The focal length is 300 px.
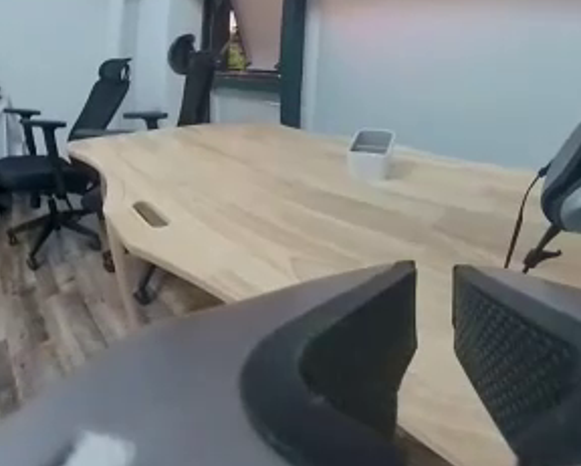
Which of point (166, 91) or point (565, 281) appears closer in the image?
point (565, 281)

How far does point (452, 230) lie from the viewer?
0.438 m

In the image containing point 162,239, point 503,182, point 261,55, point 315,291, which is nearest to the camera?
point 315,291

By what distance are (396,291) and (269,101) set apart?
1.947 meters

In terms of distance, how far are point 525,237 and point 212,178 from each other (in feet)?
2.055

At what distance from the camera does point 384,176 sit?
2.158 feet

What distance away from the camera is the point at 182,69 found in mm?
1219

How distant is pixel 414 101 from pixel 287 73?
28.64 inches

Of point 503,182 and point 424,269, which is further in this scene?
point 503,182

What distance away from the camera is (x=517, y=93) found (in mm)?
835

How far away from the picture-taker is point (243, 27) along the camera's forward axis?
6.218ft

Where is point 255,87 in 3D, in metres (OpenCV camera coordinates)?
(-0.269, -0.870, 1.855)

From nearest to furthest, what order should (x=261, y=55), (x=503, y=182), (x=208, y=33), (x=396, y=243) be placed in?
(x=396, y=243)
(x=503, y=182)
(x=261, y=55)
(x=208, y=33)

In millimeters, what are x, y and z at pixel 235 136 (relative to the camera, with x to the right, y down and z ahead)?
(-208, -327, 1109)

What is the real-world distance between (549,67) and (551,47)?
0.081m

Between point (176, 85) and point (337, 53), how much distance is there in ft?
4.026

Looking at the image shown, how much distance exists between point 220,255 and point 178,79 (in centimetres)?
201.8

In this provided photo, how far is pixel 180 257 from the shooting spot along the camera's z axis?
0.445m

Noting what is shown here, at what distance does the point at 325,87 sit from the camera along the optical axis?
150.7cm

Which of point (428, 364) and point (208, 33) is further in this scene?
point (208, 33)

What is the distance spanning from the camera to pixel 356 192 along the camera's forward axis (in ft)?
2.006

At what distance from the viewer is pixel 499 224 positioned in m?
0.432

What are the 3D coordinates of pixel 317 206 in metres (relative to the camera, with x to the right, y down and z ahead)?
(0.047, -0.045, 0.565)
